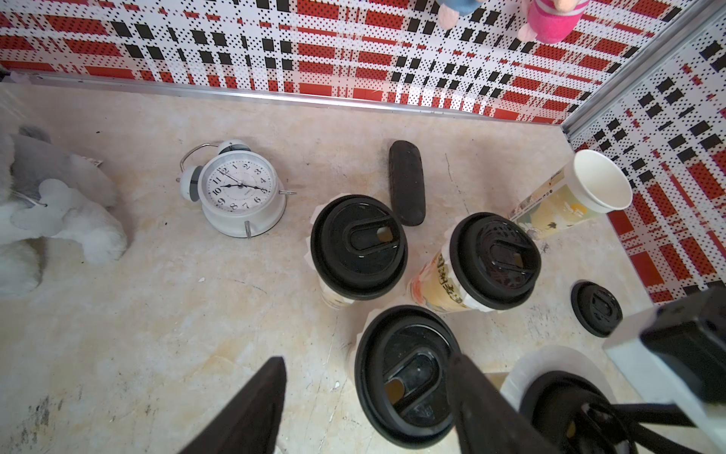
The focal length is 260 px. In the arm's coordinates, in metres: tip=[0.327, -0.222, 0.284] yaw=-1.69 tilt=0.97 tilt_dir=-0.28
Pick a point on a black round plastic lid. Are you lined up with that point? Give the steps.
Black round plastic lid: at (359, 249)
Going straight down, the gripper lands at: (320, 366)
Offset right in the picture ~ 0.014 m
Offset up in the picture ~ 0.081 m
Picture right, in the arm's axes = (cos(yaw), sin(yaw)) = (cos(-1.69), sin(-1.69)) = (-0.119, -0.993)
Picture up, in the arm's axes = (-sin(yaw), cos(yaw)) = (0.993, -0.119)
Move = offset right * picture right + offset up * picture up = 0.014 * (-0.119, -0.993) + 0.081 * (0.993, -0.119) = (0.079, -0.024) m
New position = tip + move = (0.327, -0.222) + (0.079, -0.024) = (0.406, -0.246) m
Length of the move = sqrt(0.079**2 + (-0.024)**2) = 0.083 m
Lined up (within 0.02 m)? 0.083 >= 0.02, so no
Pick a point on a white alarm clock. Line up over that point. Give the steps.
White alarm clock: at (235, 185)
Going straight down, the gripper lands at: (320, 366)
Offset right in the picture ~ -0.139 m
Offset up in the picture ~ 0.215 m
Picture right, in the arm's axes = (cos(yaw), sin(yaw)) = (cos(-1.69), sin(-1.69)) = (-0.119, -0.993)
Picture up, in the arm's axes = (-sin(yaw), cos(yaw)) = (0.993, -0.119)
Move = offset right * picture right + offset up * picture up = -0.139 * (-0.119, -0.993) + 0.215 * (0.993, -0.119) = (0.230, 0.112) m
New position = tip + move = (0.327, -0.222) + (0.230, 0.112) = (0.557, -0.110) m
Length of the move = sqrt(0.230**2 + 0.112**2) = 0.256 m
Lined up to begin with (within 0.02 m)? 0.256 >= 0.02, so no
